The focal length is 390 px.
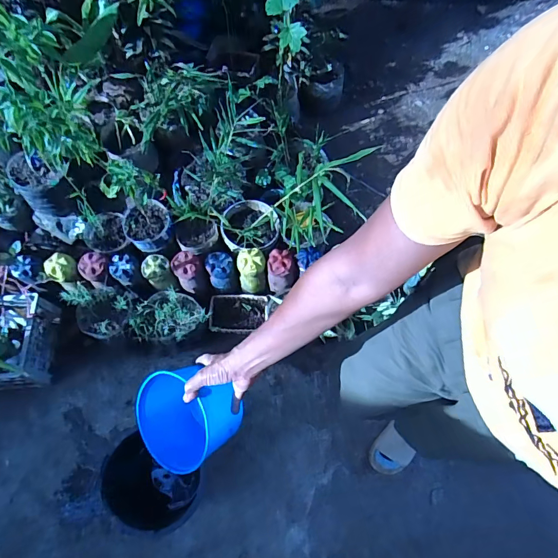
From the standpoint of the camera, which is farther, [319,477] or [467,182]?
[319,477]

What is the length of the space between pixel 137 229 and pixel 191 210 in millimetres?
189

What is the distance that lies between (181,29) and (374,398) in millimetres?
1488

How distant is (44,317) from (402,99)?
178.6 cm

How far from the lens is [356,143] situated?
1.73 meters

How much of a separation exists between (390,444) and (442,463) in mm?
163

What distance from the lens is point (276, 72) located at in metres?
1.62

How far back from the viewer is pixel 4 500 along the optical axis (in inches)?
46.56

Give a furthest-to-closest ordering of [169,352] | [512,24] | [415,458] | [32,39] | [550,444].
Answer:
[512,24] → [169,352] → [415,458] → [32,39] → [550,444]

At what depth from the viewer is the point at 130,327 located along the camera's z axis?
1.21 m

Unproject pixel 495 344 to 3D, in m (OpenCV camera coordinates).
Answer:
(0.182, 0.055, 0.325)

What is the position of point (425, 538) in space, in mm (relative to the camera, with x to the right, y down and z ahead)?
(427, 759, 1138)

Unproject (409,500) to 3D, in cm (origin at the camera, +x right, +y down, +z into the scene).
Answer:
(39.0, 66.0, 116.0)

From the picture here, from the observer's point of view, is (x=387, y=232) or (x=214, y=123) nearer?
(x=387, y=232)

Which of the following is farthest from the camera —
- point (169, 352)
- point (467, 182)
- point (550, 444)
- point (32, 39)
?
point (169, 352)

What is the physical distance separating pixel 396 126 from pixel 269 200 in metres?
0.80

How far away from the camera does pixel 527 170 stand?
21.9cm

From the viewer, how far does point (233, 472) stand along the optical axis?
1171 millimetres

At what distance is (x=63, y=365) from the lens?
4.430 feet

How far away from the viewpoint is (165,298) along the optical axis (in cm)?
123.8

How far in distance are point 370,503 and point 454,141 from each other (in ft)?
3.91

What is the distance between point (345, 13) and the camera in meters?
2.04

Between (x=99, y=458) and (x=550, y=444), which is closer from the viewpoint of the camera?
(x=550, y=444)
